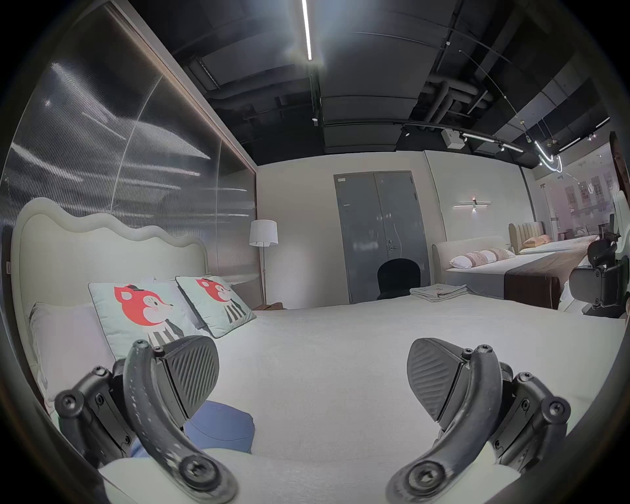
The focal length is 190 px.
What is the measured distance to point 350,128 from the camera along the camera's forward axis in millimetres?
2410

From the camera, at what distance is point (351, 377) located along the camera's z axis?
1.343 ft

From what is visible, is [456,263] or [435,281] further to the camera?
[435,281]

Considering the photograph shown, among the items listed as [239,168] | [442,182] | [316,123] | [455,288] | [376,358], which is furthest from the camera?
[442,182]

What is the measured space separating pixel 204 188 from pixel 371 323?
6.201 ft

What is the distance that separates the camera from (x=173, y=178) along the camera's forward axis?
1143 millimetres

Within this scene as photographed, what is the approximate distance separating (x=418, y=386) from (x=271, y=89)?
3290mm

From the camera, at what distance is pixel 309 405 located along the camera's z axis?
0.314 metres

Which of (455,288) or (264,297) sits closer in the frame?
(455,288)

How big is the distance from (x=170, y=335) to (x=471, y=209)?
4363mm

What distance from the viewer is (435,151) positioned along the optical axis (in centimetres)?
290.3

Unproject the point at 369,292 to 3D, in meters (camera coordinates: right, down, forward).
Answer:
(0.858, 0.647, 2.860)

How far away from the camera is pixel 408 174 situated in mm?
2932

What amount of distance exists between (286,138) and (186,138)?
2.320m

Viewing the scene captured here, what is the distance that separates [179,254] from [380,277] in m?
1.957

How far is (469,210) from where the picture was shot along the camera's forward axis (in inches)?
108.58

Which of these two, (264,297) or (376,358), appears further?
(264,297)

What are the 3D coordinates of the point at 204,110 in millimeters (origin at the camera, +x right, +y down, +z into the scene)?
(-1218, -1557, 1421)

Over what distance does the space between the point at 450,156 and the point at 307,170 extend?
2.985 metres

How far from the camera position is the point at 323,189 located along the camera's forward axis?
9.916 ft

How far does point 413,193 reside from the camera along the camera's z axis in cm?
290.2

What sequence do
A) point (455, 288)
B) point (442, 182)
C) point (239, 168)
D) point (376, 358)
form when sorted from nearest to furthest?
1. point (376, 358)
2. point (455, 288)
3. point (239, 168)
4. point (442, 182)

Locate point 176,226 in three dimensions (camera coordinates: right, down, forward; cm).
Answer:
(-108.6, -19.4, 118.7)
